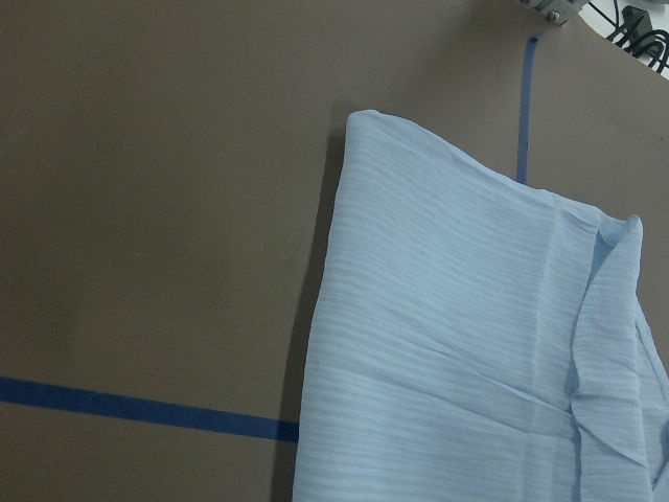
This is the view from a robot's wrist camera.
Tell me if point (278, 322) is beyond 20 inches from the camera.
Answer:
no
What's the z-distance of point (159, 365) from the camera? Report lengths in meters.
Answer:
It's about 0.236 meters away.
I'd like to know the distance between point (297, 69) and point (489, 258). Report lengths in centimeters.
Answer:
Close to 18.3 centimeters.
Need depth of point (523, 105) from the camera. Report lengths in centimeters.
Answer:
Point (523, 105) sits about 39.7 centimeters away.
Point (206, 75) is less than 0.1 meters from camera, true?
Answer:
no
